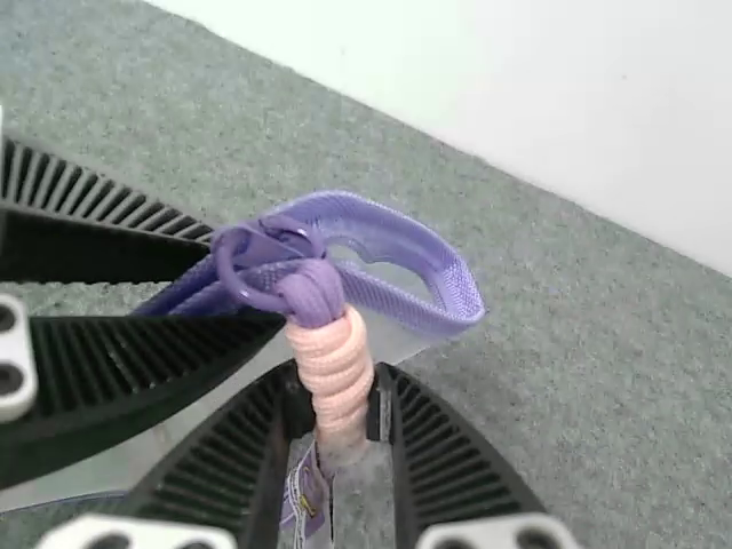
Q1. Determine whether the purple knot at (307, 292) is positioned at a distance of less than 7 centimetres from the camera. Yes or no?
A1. No

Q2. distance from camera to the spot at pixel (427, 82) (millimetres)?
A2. 498 millimetres

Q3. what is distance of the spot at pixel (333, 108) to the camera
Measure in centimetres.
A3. 50.8 centimetres

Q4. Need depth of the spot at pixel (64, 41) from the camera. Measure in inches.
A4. 18.2 inches

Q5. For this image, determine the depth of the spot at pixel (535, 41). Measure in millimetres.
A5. 436 millimetres

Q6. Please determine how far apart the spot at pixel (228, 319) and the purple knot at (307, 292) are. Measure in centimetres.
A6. 3.9 centimetres

